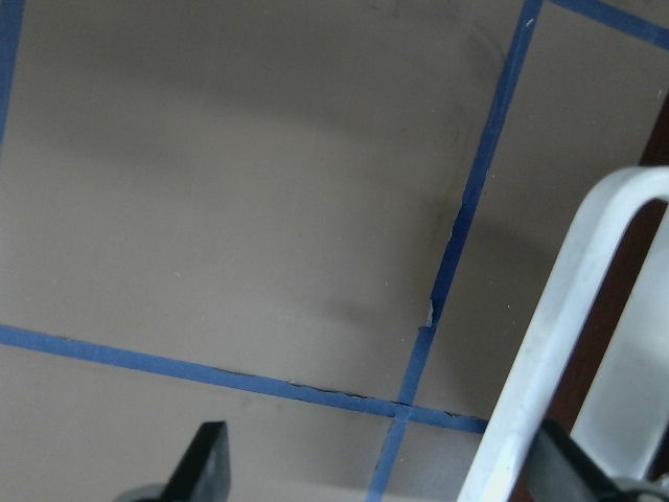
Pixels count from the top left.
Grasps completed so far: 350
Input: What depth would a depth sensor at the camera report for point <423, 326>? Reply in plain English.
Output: From the look of it, point <423, 326> is 11.1 in from the camera.
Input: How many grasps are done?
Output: 350 grasps have been completed so far.
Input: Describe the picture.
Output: A close view of a grey-brown surface marked with a grid of blue lines, with a curved white object on the right and dark gripper fingers at the bottom edge.
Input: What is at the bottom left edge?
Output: It is a blurry dark gripper finger.
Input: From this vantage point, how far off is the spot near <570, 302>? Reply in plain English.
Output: Along the camera's viewing axis, the spot near <570, 302> is 5.7 in out.
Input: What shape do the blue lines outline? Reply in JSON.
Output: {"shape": "rectangle"}
